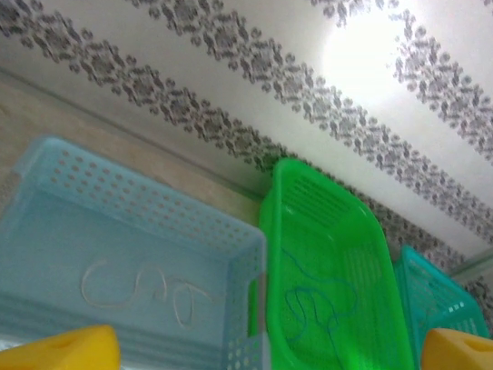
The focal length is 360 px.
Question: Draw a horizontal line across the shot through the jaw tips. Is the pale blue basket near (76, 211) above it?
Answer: Yes.

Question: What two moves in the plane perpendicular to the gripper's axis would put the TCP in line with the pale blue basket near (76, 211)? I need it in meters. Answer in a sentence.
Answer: The alignment correction needed for the pale blue basket near (76, 211) in the gripper's own frame is 0.233 m to the left and 0.112 m down.

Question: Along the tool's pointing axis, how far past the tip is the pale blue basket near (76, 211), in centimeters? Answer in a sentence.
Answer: The fingertips would draw level with the pale blue basket near (76, 211) after a forward move of 31.5 cm.

